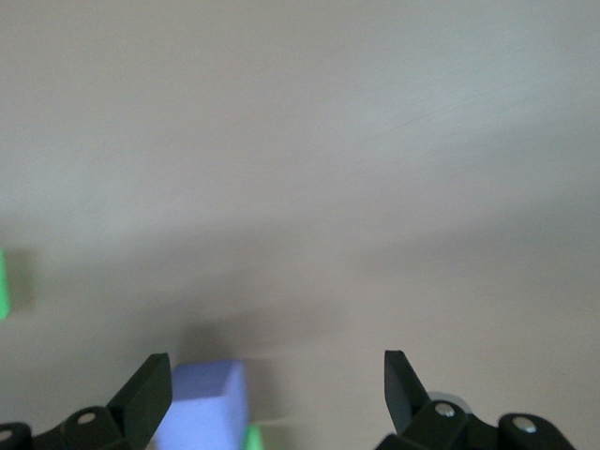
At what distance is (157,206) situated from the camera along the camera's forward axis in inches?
12.43

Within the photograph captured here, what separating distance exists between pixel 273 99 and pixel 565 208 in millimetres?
273

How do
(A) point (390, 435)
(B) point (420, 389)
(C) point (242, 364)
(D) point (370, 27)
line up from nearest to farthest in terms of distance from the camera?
1. (A) point (390, 435)
2. (B) point (420, 389)
3. (D) point (370, 27)
4. (C) point (242, 364)

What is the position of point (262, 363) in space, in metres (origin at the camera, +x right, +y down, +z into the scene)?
(-0.037, 0.126, 0.334)

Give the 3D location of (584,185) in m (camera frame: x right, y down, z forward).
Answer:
(0.247, -0.036, 0.314)

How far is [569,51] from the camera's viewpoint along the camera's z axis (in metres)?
0.30

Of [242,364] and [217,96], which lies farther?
[242,364]

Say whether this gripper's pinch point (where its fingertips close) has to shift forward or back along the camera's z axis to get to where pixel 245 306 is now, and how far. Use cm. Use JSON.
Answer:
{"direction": "forward", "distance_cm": 16.3}

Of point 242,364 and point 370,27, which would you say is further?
point 242,364

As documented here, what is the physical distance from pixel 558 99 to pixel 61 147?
0.43m

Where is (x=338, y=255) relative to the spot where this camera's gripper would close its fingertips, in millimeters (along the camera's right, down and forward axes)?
(43, -34, 158)

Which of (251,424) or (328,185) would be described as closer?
(328,185)

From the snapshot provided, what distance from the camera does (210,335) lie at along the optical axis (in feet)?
1.08

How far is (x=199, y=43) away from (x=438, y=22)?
0.20 metres

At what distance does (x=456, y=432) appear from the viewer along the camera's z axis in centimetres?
9.5

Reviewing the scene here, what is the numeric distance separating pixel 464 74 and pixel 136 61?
0.28 m

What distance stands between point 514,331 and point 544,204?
11.8 centimetres

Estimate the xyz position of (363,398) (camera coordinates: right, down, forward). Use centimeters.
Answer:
(5.7, 16.3, 34.0)

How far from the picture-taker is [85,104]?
0.31 metres

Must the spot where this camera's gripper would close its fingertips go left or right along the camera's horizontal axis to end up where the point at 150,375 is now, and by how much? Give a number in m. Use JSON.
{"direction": "left", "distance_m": 0.044}

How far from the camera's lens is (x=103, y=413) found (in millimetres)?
106

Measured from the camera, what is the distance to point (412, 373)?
5.07 inches

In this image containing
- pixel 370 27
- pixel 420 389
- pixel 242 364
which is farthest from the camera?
pixel 242 364

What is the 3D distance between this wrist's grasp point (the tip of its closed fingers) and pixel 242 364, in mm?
189

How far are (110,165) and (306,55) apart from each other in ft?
0.63

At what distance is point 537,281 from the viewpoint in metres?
0.33

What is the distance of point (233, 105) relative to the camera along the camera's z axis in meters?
0.31
